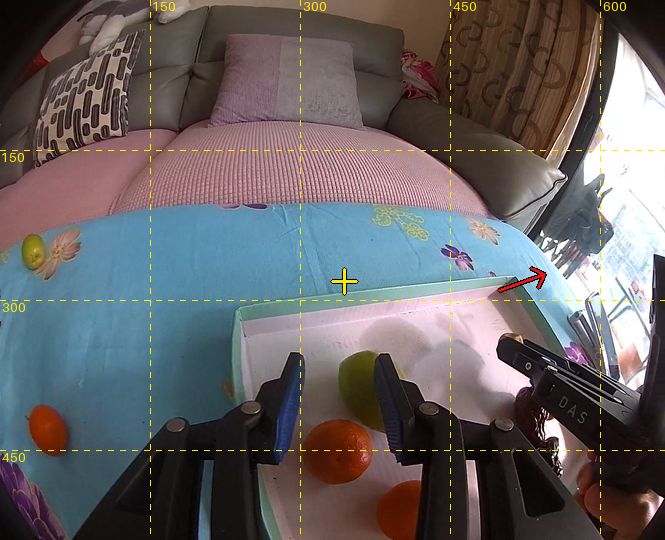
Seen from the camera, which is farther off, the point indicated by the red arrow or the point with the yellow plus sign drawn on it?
the point indicated by the red arrow
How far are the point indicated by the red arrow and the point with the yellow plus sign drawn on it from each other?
about 37.4 cm
